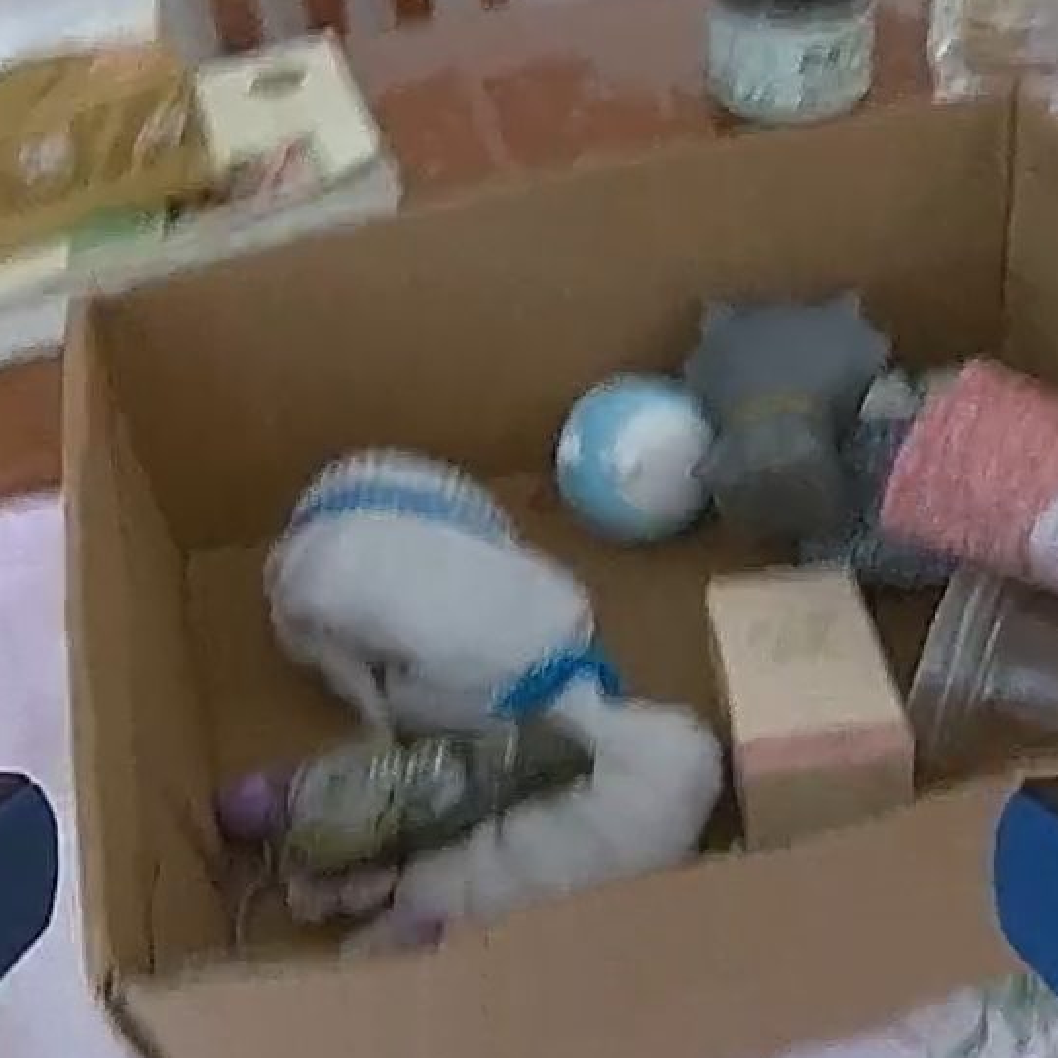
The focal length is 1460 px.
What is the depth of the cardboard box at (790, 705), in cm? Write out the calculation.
Physical size ≈ 4.4 cm
Opposite edges: (724, 716), (901, 689)
Apparent size = sqrt((901 - 724)^2 + (716 - 689)^2) = 179 px
Depth = focal length * physical size / apparent size = 1460 * 4.4 / 179 = 35.9 cm
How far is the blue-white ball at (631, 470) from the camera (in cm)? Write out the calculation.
Physical size ≈ 4.7 cm
Opposite edges: (624, 541), (642, 376)
Apparent size = sqrt((642 - 624)^2 + (541 - 376)^2) = 166 px
Depth = focal length * physical size / apparent size = 1460 * 4.7 / 166 = 41.3 cm
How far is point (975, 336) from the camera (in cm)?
46.8
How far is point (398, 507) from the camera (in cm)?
39.2
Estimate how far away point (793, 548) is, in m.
0.42
